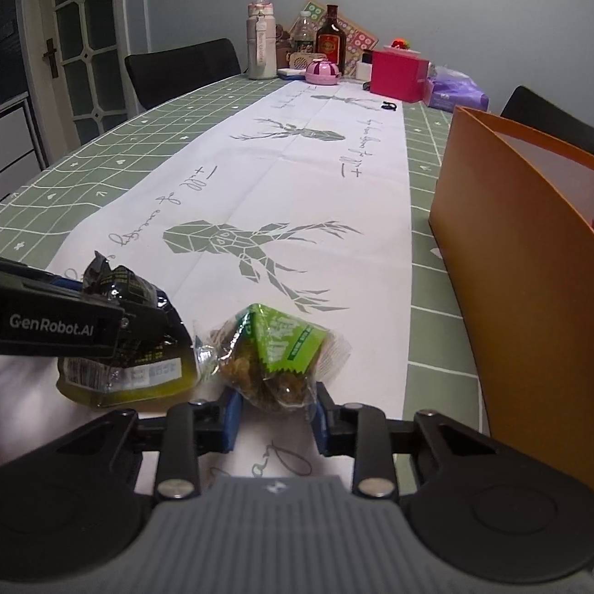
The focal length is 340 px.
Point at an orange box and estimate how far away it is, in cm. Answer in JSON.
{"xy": [555, 316], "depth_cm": 11.4}
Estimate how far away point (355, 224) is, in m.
0.28
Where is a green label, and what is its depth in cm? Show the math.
Pixel: (288, 343)
Endpoints: (253, 332), (314, 356)
Span in the image = sqrt((314 - 253)**2 + (356 - 332)**2) = 66 px
True span ~ 2.6 cm
Depth = focal length * true span / span in the image = 340 * 2.6 / 66 = 13.4 cm
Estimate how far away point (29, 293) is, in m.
0.07
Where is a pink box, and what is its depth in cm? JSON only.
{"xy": [397, 71], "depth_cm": 63.0}
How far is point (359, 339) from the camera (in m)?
0.20
